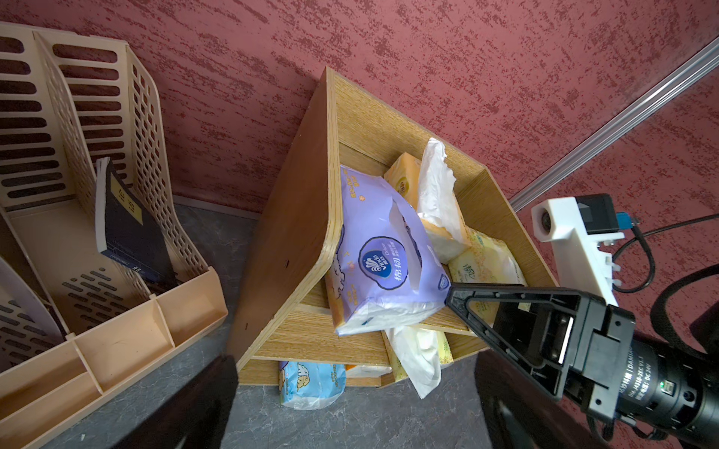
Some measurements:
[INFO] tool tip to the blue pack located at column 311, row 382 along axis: 20.1 centimeters
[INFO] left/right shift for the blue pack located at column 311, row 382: left: 7.7 centimeters
